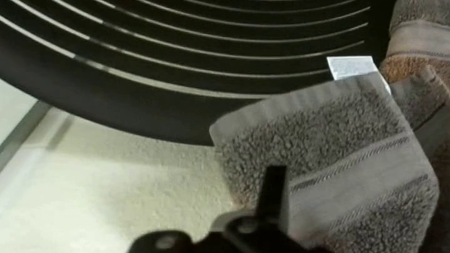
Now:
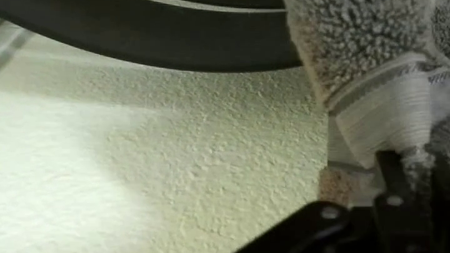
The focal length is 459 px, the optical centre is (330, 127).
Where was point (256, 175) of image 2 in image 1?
hidden
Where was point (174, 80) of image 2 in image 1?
hidden
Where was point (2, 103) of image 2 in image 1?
[68, 165]
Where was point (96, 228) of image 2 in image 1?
out of view
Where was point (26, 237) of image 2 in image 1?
out of view
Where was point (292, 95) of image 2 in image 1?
hidden
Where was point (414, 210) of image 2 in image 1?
on the gripper
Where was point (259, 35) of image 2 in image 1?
hidden
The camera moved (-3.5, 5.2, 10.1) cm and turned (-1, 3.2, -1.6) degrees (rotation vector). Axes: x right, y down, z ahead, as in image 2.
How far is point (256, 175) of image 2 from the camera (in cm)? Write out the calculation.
Match in image 1: hidden, so can't triangulate
Depth by eye ≈ 39.7 cm
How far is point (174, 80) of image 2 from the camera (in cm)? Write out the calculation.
Match in image 1: hidden, so can't triangulate
Depth by eye ≈ 47.7 cm
